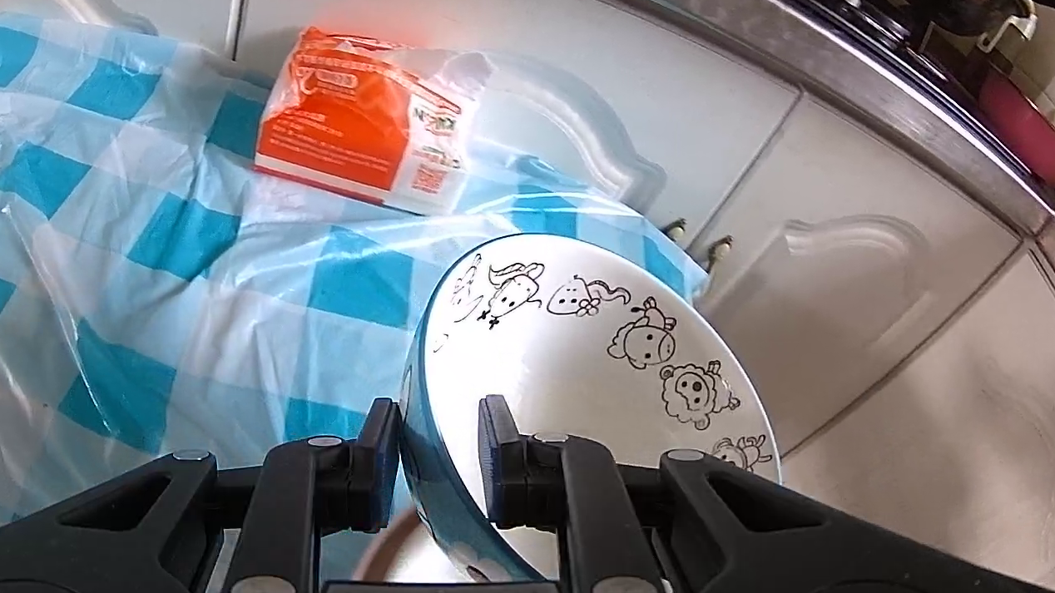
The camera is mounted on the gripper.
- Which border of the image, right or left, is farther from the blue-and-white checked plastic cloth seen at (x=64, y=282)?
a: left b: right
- b
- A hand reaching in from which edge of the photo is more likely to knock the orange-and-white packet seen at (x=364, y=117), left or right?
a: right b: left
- b
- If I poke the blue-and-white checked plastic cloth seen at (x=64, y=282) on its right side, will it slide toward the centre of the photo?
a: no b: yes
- a
